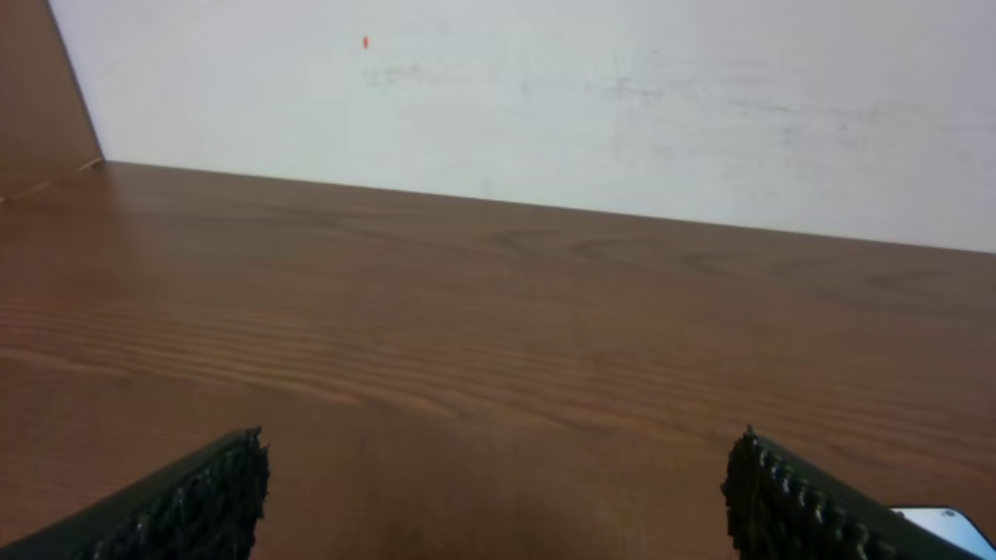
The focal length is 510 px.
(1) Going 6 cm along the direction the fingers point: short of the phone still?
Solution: Yes
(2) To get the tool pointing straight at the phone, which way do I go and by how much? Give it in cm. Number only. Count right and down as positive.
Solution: 23.7, 16.1
